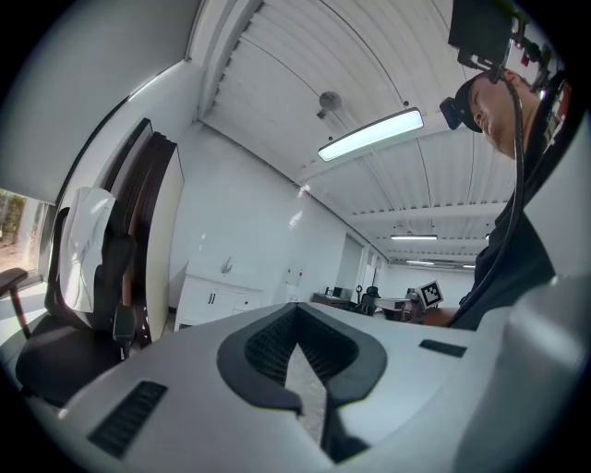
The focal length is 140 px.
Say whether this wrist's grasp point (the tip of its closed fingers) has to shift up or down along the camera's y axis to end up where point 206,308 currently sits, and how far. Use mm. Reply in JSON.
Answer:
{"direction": "down", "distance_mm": 776}

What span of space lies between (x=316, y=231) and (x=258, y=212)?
1.422m

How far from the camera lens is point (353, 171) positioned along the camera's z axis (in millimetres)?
2125

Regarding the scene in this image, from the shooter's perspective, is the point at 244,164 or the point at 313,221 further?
the point at 313,221

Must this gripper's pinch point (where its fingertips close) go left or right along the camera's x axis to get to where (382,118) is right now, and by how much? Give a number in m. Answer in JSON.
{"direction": "right", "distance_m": 0.793}

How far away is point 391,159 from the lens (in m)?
1.601

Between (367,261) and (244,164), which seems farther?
(367,261)

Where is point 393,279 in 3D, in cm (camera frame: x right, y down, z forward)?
(423.9, 183.3, 507.4)

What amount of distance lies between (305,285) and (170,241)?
2.538 m

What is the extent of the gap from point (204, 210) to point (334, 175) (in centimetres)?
225.0

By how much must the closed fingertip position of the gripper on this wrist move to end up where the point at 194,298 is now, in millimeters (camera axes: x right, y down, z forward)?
(-1128, 639, 1160)

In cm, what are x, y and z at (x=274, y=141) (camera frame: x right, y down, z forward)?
(-33.0, -155.2, 198.9)

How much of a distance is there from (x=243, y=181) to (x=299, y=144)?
1.081m

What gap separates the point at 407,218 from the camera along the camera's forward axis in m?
2.493

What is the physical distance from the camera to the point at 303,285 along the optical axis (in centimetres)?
286.8

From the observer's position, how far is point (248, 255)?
2.174 metres

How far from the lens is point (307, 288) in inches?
115.66

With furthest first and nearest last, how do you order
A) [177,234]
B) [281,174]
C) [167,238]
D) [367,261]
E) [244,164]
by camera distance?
[367,261], [281,174], [244,164], [177,234], [167,238]

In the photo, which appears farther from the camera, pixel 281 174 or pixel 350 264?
pixel 350 264

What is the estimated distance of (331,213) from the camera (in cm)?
346.2

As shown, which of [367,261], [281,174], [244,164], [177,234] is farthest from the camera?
[367,261]

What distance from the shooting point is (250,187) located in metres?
2.193

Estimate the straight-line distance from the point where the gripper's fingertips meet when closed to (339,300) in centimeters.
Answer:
304.8

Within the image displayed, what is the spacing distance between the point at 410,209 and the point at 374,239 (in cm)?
233.7

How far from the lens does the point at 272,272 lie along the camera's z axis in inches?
95.86

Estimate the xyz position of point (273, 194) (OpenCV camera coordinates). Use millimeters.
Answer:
(-388, -778, 2461)

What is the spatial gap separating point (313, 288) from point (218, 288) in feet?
7.100
